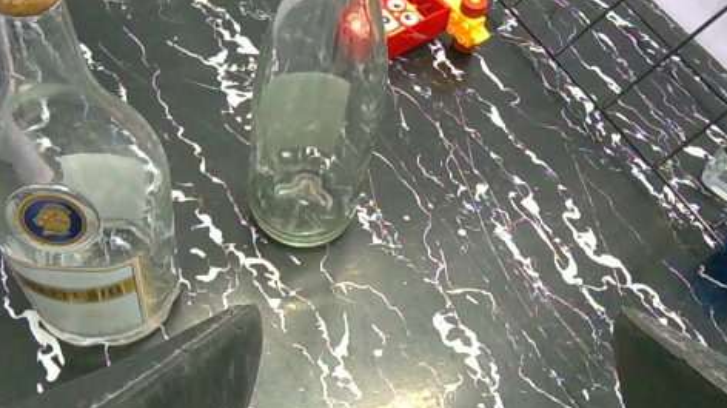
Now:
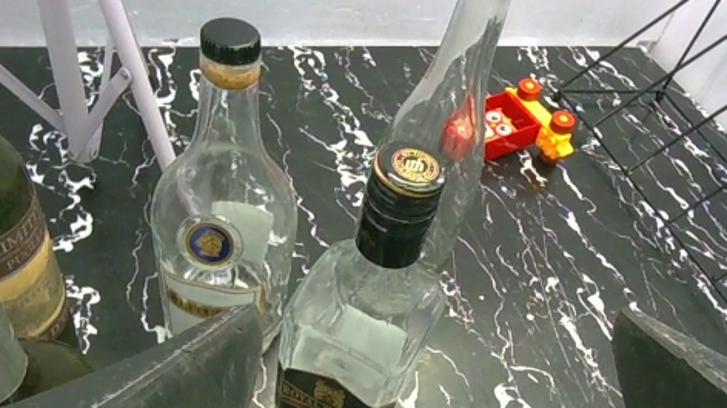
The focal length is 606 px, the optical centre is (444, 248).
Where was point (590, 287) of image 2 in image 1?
[522, 189]
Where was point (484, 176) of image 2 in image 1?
[393, 76]
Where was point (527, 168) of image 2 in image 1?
[440, 61]
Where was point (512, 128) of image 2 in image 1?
[418, 16]
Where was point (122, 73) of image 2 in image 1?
out of view
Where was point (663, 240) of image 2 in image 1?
[593, 127]
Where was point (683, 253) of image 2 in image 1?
[614, 138]
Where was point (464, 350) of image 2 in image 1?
[394, 280]
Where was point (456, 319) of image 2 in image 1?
[381, 246]
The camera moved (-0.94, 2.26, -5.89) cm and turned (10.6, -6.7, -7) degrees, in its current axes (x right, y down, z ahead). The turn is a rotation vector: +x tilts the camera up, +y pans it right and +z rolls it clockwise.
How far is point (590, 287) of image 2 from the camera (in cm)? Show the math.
Match in image 1: (522, 189)
Lens distortion: small
Corrected for the turn = (522, 189) rotated by (-10.6, 6.7, 7) degrees = (595, 316)
Disparity in y = 316 − 287 = 29 px
Pixels from centre = 316 − 248 = 68 px
Depth = (focal length × move down − pixels from centre × move ahead) ÷ disparity = (606 × 2.26 − 68 × (-5.89)) ÷ 29 = (1369.56 − (-400.52)) ÷ 29 = 1770.08 ÷ 29 = 61.0 cm
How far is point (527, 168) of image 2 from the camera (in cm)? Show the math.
Match in image 1: (440, 61)
Lens distortion: small
Corrected for the turn = (440, 61) rotated by (-10.6, 6.7, 7) degrees = (525, 182)
Disparity in y = 182 − 168 = 14 px
Pixels from centre = 182 − 248 = -66 px
Depth = (focal length × move down − pixels from centre × move ahead) ÷ disparity = (606 × 2.26 − (-66) × (-5.89)) ÷ 14 = (1369.56 − 388.74) ÷ 14 = 980.82 ÷ 14 = 70.1 cm
